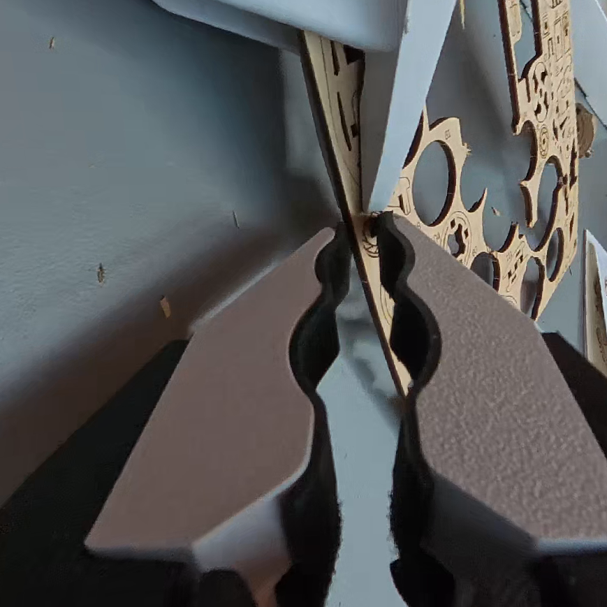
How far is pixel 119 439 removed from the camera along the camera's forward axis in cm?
8.2

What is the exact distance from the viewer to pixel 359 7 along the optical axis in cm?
11.2

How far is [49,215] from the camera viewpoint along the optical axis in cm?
11.2

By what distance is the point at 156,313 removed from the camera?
125 millimetres

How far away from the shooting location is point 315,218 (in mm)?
160

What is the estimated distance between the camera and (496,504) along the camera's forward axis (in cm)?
6.7

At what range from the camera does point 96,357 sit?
116mm
